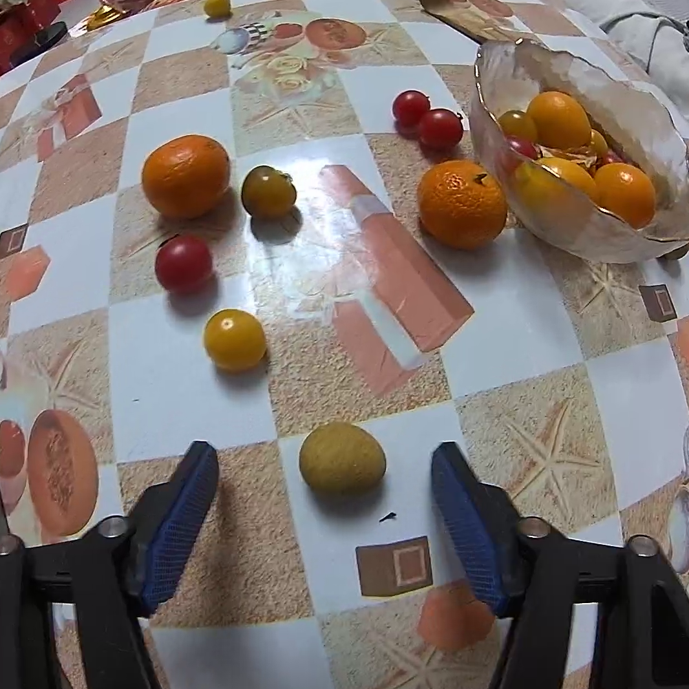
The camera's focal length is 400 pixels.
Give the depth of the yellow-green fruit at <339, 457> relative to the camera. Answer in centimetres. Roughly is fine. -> ~11 cm
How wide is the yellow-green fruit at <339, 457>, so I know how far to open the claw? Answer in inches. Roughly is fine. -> ~1 in
